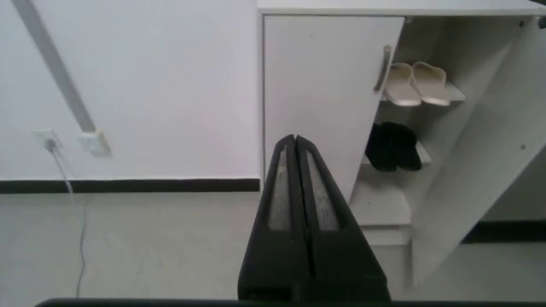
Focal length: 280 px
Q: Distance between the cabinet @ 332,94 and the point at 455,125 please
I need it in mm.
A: 390 millimeters
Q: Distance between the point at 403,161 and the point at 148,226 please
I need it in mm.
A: 929 millimeters
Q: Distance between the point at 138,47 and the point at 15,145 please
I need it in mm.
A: 658 millimeters
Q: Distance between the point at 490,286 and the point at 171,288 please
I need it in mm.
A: 1082 millimeters
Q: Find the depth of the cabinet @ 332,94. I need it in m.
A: 0.578 meters
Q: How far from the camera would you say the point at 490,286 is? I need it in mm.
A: 952 millimeters
